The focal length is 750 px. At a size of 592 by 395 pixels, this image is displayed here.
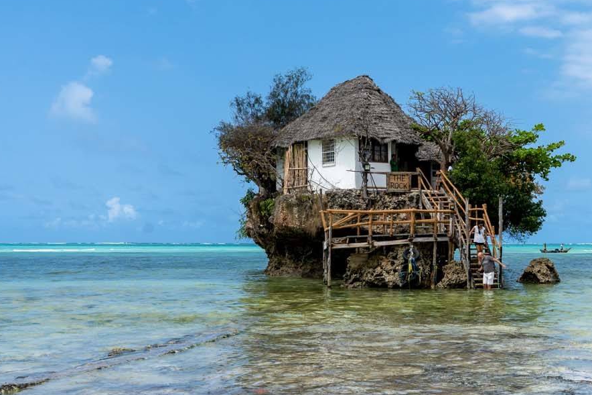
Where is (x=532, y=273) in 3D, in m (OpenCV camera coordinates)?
(10.44, 3.37, 32.10)

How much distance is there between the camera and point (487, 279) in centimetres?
2810

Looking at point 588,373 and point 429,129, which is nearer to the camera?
point 588,373

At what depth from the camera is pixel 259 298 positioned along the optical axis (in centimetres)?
2572

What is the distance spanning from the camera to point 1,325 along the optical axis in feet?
63.5

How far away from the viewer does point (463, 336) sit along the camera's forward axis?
14718 millimetres

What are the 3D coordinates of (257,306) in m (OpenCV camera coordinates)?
(-1.07, 3.23, 22.73)

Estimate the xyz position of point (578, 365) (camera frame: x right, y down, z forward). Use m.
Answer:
(4.36, 2.60, 11.09)

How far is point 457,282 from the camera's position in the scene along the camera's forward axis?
28911mm

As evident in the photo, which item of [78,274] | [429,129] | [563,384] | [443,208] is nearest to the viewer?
[563,384]

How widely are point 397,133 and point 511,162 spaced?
27.0 feet

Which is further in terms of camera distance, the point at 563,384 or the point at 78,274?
the point at 78,274

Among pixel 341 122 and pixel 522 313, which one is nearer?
pixel 522 313

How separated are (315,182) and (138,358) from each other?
20723mm

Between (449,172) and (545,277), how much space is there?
6.56 m

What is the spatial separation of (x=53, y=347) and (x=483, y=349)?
26.8ft

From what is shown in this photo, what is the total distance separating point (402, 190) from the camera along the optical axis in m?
31.2

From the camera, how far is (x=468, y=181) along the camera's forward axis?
34149mm

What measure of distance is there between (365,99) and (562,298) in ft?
42.9

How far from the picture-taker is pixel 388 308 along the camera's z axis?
2112cm

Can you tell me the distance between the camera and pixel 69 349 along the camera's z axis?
48.3 ft

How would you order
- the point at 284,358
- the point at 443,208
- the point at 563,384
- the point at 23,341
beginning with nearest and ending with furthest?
the point at 563,384
the point at 284,358
the point at 23,341
the point at 443,208

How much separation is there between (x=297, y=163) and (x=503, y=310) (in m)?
16.2
